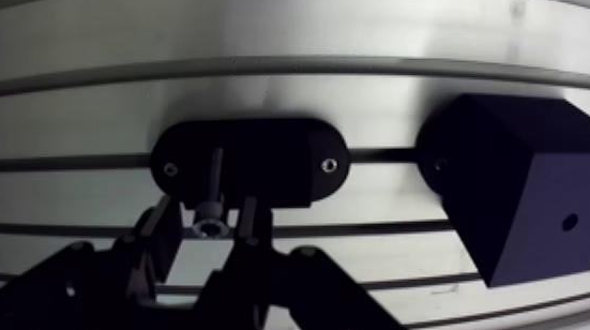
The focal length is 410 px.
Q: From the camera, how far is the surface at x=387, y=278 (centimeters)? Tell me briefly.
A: From the viewpoint of this photo, the surface at x=387, y=278 is 26.5cm away.
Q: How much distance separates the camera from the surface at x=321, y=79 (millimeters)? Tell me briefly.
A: The surface at x=321, y=79 sits 200mm from the camera.
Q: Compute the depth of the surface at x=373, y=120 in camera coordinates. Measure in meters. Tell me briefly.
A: The distance from the camera to the surface at x=373, y=120 is 0.212m.
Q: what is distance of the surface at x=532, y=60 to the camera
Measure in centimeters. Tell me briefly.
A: Measured from the camera, the surface at x=532, y=60 is 19.6cm away.
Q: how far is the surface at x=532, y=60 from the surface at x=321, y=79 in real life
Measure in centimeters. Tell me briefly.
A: From the surface at x=321, y=79 to the surface at x=532, y=60 it is 12.1cm.
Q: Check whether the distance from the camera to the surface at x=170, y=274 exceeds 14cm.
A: Yes.
